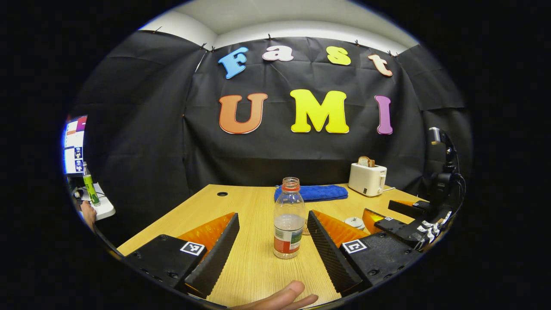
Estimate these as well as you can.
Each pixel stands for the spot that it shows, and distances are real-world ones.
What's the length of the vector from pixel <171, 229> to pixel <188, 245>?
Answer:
34.8 cm
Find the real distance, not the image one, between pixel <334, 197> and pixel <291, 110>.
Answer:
55.5 cm
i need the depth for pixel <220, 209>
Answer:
43.8 cm
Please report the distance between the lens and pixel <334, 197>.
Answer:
54.7 cm
